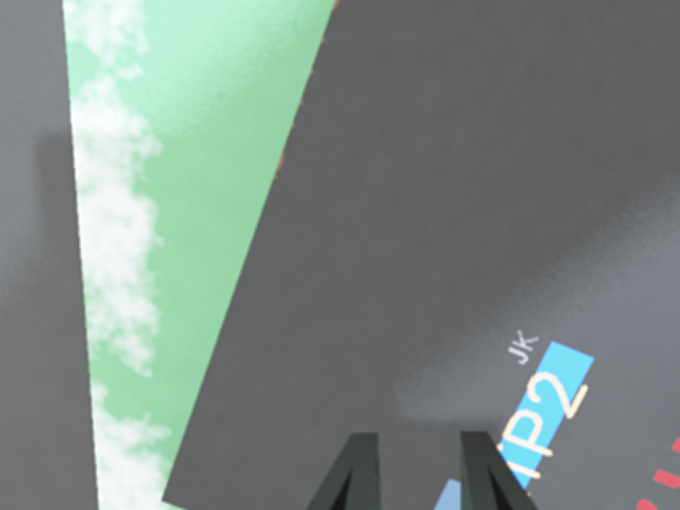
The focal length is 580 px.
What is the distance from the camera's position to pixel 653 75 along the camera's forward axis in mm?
102

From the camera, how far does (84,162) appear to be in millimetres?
134

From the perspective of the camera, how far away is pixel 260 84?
0.410ft

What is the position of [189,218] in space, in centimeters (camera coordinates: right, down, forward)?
(-3.3, -0.8, 13.3)

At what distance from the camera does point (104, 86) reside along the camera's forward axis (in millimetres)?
130

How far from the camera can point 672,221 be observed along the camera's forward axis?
0.107m

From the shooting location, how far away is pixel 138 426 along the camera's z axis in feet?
0.480

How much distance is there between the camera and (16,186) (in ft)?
0.452

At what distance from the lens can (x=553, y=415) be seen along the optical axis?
118 mm

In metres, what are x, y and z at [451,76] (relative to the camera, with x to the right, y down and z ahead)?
(0.021, -0.033, 0.107)
